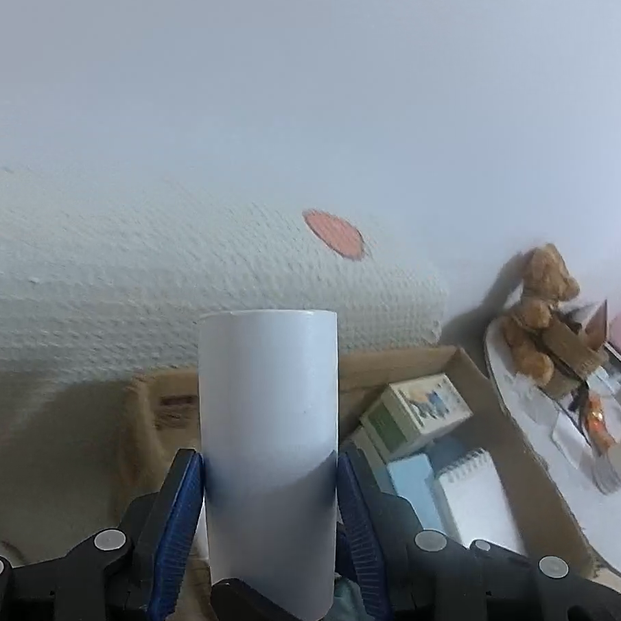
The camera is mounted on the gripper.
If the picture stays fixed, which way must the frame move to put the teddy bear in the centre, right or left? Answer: Right.
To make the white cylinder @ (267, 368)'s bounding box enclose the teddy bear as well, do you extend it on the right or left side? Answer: Right.
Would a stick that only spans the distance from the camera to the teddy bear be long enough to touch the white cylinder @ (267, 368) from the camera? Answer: Yes.
